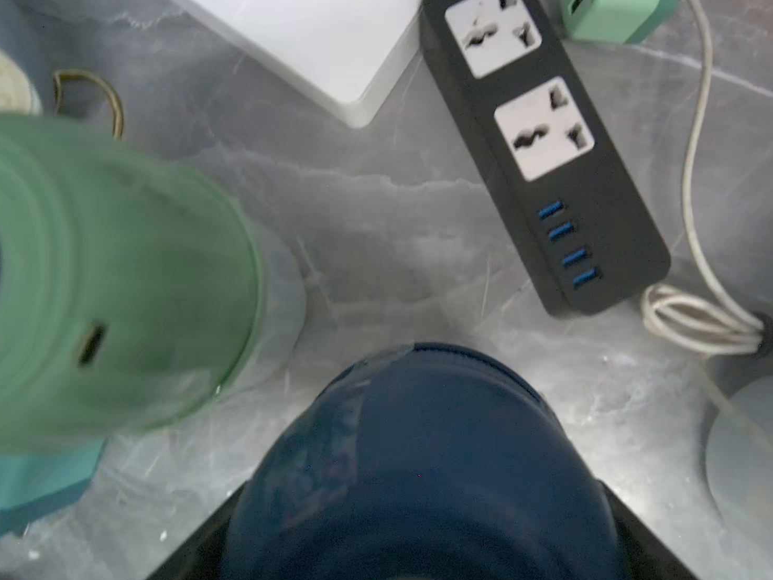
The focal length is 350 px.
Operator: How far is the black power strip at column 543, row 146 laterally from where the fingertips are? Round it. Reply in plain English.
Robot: Just about 5 centimeters to the right.
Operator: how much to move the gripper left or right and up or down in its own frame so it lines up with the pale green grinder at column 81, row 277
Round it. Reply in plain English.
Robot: It's 8 centimeters to the left and 6 centimeters up in the gripper's frame.
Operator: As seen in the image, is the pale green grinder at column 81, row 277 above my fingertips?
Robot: Yes.
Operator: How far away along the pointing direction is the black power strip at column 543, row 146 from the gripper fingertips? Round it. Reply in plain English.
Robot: That'd be 10 centimeters.
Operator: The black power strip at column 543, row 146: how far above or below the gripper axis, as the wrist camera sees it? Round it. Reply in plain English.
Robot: Offset is 7 centimeters up.
